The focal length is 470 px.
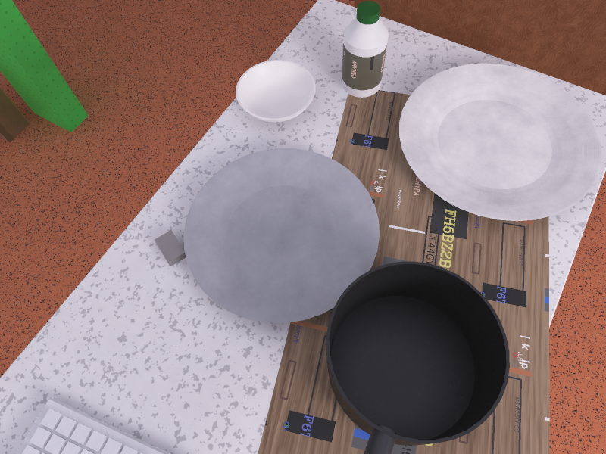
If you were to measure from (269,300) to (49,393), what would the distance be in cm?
26.5

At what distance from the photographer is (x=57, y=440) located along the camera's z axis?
48.7 centimetres

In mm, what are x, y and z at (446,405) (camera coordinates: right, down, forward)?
(153, 190, 500)

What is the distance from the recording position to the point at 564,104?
0.666m

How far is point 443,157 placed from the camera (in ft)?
2.122

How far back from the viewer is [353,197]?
61.2 centimetres

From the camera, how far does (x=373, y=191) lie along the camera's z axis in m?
0.630

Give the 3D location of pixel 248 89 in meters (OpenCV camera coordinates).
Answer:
(-0.082, -0.206, 0.703)

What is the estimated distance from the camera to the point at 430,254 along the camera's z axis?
1.921 ft

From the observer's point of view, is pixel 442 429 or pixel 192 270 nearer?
pixel 442 429

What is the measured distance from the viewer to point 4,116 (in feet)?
5.677

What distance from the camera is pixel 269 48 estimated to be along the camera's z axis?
198.6 centimetres

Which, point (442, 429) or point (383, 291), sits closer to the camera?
point (442, 429)

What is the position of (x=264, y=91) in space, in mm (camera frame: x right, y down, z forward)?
(-58, -207, 716)

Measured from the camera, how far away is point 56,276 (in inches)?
60.46

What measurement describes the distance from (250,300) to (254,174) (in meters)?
0.179

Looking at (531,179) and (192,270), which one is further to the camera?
(531,179)

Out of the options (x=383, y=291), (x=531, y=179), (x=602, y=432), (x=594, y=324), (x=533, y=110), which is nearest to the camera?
(x=383, y=291)

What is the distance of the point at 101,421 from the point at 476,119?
2.019ft

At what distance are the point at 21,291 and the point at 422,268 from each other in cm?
146.8

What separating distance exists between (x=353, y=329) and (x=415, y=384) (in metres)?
0.089

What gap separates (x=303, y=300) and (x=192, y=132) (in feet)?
4.545

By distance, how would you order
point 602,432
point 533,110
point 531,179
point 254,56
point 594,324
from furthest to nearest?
point 254,56 > point 594,324 > point 602,432 > point 533,110 > point 531,179
